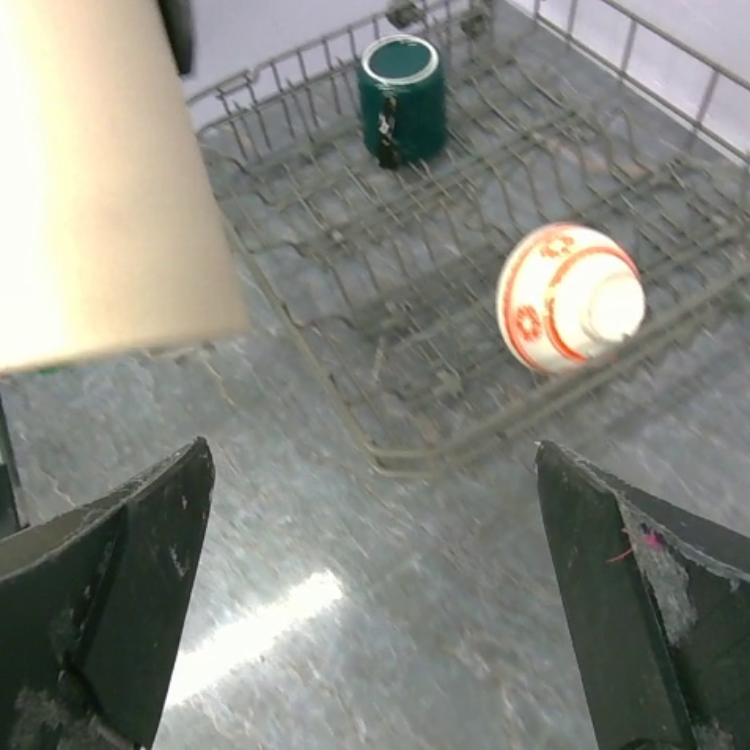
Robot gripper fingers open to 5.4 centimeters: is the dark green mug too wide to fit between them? yep
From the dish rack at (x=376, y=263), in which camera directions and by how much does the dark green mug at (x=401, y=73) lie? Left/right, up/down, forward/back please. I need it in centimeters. right: 2.3, then up: 17.2, then back: 1.5
